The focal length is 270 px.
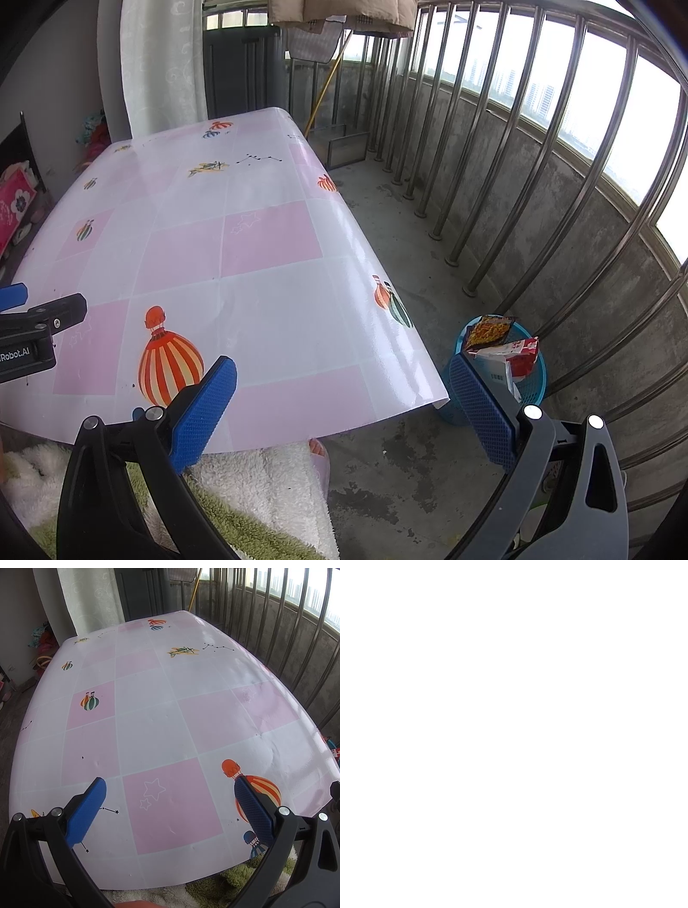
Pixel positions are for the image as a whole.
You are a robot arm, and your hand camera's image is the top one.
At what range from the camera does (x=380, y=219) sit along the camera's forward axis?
3.575 feet

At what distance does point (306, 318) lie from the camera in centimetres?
19.9

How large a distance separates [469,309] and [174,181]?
89.0 cm

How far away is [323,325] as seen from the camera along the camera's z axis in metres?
0.196

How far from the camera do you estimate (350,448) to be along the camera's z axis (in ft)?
1.734

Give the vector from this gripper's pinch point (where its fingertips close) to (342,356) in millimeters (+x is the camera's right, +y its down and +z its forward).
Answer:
(-1, 14, 52)

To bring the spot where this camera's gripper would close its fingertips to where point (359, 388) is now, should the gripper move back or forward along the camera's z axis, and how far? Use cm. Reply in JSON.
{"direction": "forward", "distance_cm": 3.8}

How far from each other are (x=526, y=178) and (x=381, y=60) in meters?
1.228

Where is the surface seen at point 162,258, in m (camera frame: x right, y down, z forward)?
(-0.186, -0.027, 0.228)

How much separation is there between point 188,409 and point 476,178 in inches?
39.45

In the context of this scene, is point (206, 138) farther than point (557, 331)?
No

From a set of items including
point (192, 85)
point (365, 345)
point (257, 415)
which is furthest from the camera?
point (192, 85)

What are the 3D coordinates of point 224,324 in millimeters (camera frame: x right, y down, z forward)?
(-91, 31, 189)

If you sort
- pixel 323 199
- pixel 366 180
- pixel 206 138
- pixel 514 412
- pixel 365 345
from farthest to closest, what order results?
pixel 366 180 → pixel 206 138 → pixel 323 199 → pixel 365 345 → pixel 514 412

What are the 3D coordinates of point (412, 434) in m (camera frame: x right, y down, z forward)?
(0.171, 0.367, 0.557)

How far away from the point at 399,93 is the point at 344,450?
59.72 inches

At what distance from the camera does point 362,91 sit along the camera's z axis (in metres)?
1.422

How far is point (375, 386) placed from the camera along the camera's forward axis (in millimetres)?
169

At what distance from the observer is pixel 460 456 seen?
1.705 ft

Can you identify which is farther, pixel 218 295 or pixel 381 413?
pixel 218 295

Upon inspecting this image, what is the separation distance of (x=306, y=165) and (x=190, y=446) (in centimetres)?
37.6

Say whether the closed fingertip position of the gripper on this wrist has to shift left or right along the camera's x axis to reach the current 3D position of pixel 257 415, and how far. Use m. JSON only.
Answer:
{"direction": "left", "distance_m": 0.055}

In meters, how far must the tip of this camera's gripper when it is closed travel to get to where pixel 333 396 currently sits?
0.050

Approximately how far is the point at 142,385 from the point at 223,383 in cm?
12.2

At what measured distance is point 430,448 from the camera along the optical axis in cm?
53.5

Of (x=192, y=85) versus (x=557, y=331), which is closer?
(x=557, y=331)

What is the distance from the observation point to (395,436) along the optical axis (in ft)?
1.811
